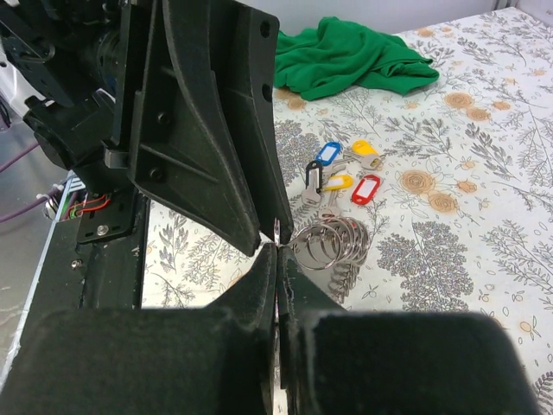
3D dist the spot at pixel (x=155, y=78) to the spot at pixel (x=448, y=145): 39.4 cm
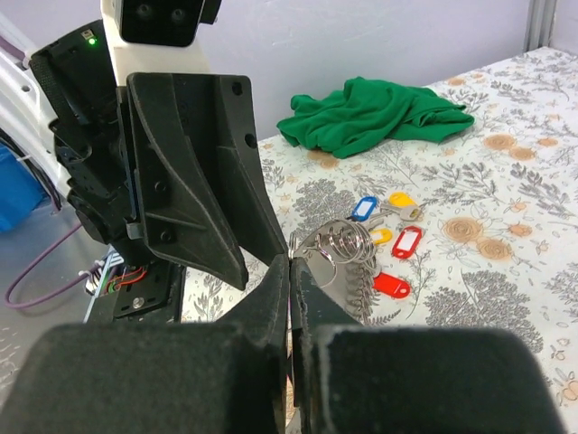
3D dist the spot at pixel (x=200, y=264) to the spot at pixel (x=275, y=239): 4.2 cm
